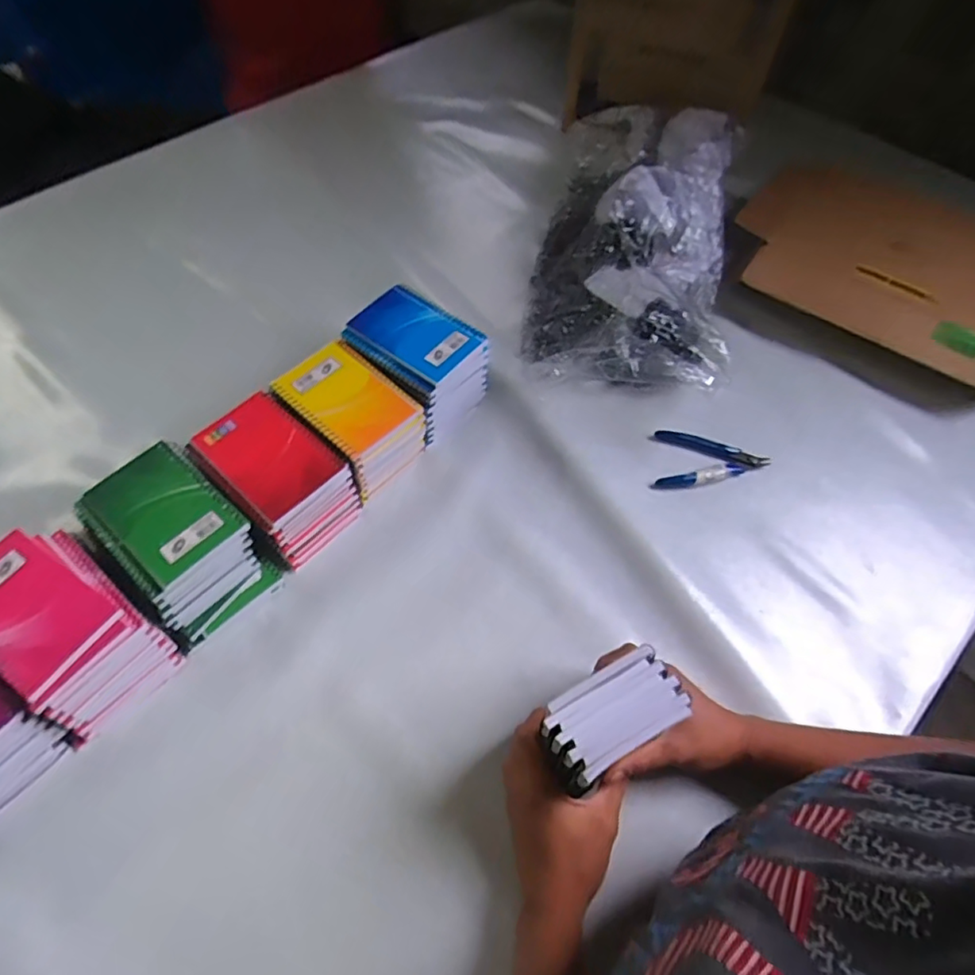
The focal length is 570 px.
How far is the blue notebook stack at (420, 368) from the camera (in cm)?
62.3
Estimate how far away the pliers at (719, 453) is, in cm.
60.4
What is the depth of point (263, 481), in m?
0.509
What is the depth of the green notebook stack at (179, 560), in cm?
51.4
